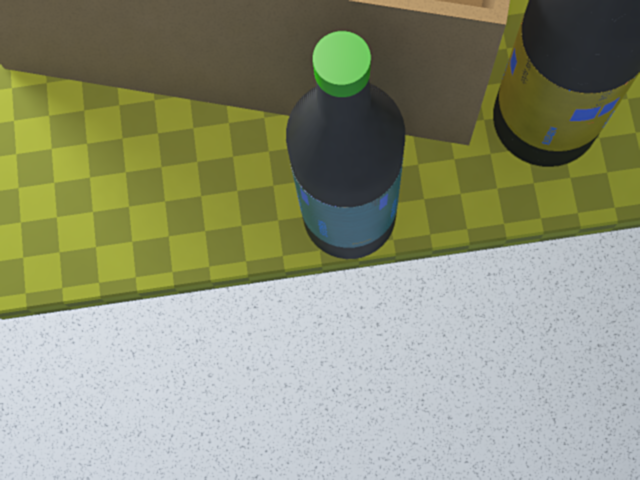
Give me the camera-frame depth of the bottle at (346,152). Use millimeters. Roughly 596 millimetres
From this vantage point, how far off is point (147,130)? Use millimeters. Roughly 839 millimetres
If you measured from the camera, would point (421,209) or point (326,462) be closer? Point (421,209)
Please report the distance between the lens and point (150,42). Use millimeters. Roughly 743 millimetres
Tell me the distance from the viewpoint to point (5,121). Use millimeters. Roughly 847 millimetres
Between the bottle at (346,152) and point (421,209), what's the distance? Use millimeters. Roughly 228 millimetres
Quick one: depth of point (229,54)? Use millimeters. Roughly 736 millimetres
